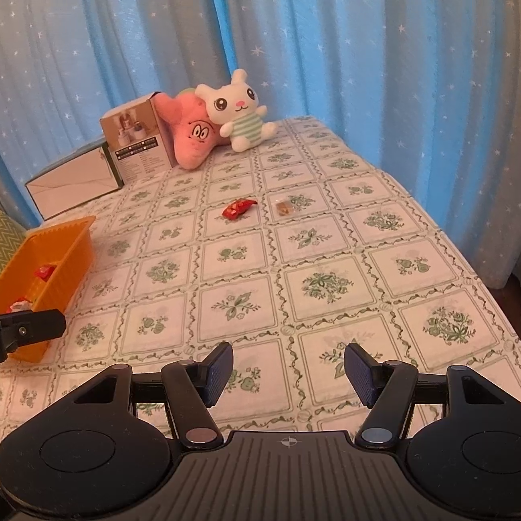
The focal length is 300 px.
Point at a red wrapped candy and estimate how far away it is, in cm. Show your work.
Pixel: (240, 207)
Edge pixels: (224, 217), (250, 198)
Apparent size = sqrt((250 - 224)^2 + (217 - 198)^2) = 32 px
Physical size ≈ 4.8 cm
Distance from the camera = focal length * physical size / apparent size = 300 * 4.8 / 32 = 45.0 cm
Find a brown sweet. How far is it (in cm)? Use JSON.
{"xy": [285, 206], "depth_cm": 42.1}
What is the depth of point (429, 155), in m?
0.818
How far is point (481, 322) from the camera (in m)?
0.249
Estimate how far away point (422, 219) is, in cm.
36.9
